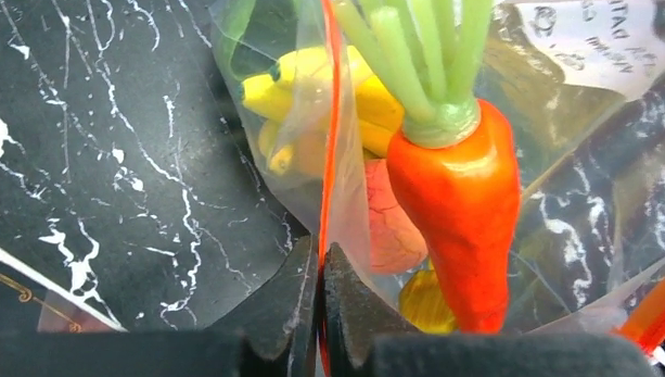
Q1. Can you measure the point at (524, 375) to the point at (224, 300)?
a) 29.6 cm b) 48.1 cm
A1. a)

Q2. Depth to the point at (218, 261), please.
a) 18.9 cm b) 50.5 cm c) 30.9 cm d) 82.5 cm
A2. c)

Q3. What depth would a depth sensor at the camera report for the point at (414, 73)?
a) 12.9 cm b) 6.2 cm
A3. a)

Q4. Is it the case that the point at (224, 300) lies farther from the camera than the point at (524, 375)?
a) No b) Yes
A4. b)

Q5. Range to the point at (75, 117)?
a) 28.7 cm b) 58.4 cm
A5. a)

